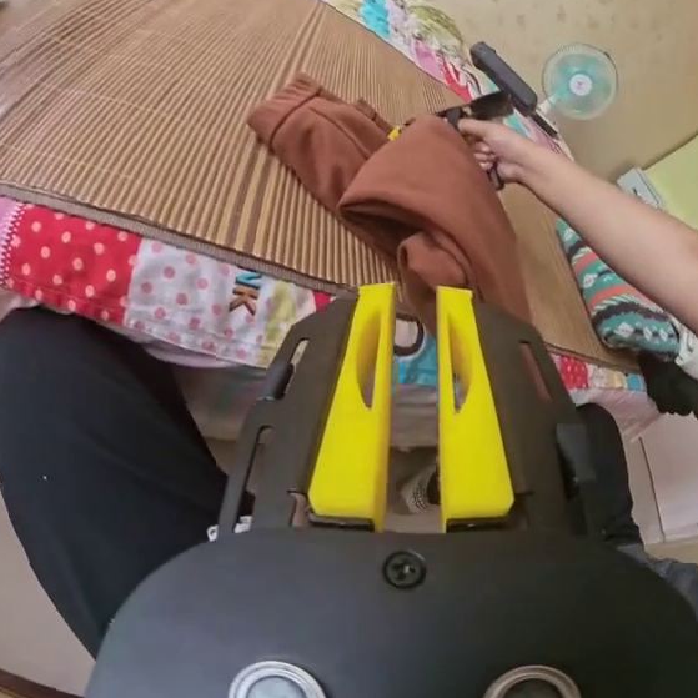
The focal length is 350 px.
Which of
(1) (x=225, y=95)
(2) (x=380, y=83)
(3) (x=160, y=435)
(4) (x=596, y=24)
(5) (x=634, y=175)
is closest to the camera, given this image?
(3) (x=160, y=435)

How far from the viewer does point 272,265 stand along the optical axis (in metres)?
0.37

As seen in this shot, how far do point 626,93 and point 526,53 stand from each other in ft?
2.84

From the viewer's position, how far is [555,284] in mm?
750

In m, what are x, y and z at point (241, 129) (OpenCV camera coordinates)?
(-0.162, -0.292, 0.419)

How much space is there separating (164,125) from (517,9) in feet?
7.04

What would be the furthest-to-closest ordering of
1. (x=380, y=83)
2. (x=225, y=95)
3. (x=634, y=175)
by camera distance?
(x=634, y=175), (x=380, y=83), (x=225, y=95)

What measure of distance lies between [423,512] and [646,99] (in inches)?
117.22

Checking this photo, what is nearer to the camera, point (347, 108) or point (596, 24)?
point (347, 108)

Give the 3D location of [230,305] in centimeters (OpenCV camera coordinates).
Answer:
(-12.1, -4.1, 34.9)

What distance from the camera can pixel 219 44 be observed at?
46.5 centimetres

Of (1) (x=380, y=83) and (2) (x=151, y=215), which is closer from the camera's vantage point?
(2) (x=151, y=215)

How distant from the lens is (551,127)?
4.912 ft

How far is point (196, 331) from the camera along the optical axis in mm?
339

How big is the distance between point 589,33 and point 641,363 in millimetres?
2065

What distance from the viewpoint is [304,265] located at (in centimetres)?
38.7

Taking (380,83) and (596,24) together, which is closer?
(380,83)

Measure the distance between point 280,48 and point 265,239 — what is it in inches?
20.20

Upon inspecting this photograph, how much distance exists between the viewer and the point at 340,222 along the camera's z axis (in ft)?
1.46

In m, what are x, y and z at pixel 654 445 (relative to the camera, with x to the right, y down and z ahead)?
(2.447, 0.916, 2.143)

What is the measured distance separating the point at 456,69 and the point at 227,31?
110.9 centimetres

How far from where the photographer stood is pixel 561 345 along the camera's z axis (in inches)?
25.39

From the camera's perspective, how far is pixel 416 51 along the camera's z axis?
3.271ft
